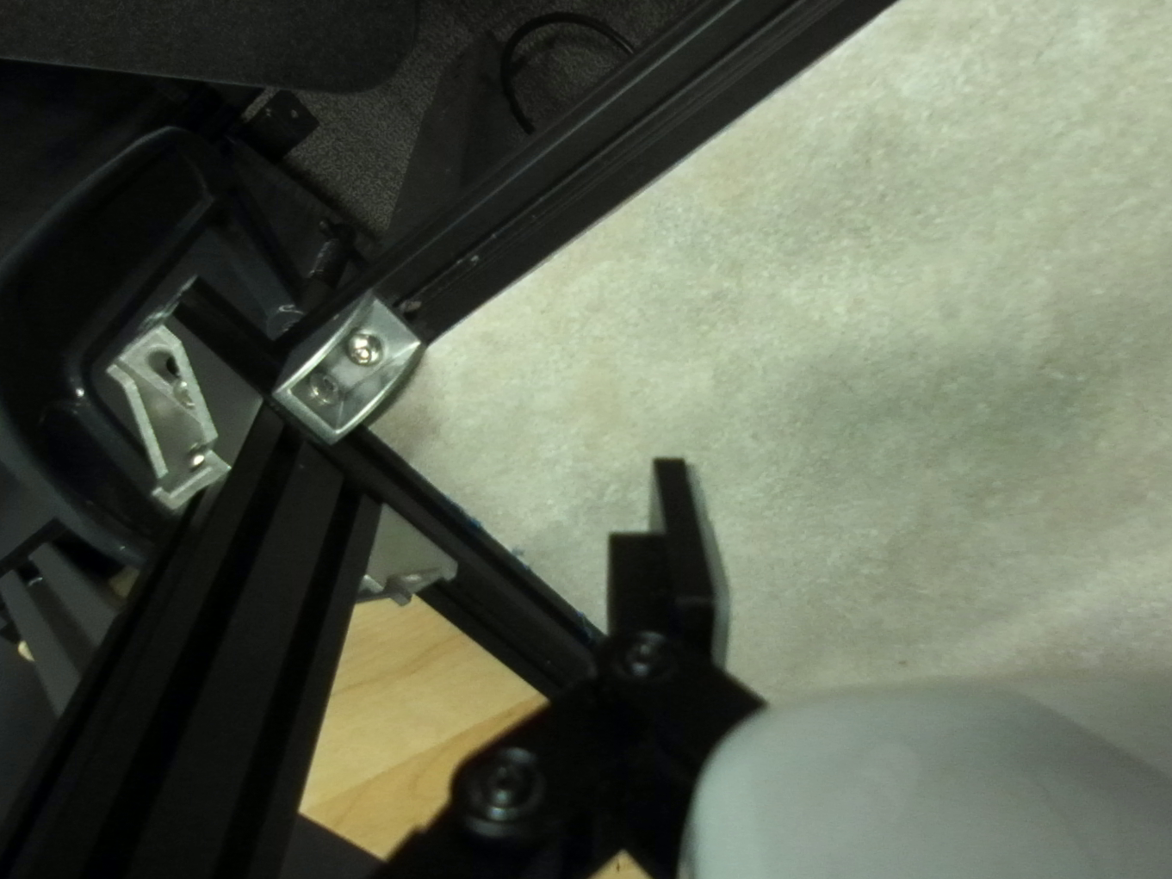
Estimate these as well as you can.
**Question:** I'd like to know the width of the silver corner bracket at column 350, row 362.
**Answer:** 2.3 cm

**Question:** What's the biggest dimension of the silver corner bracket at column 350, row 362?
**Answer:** 3.5 cm

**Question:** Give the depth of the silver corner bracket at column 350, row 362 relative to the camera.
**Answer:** 22.6 cm

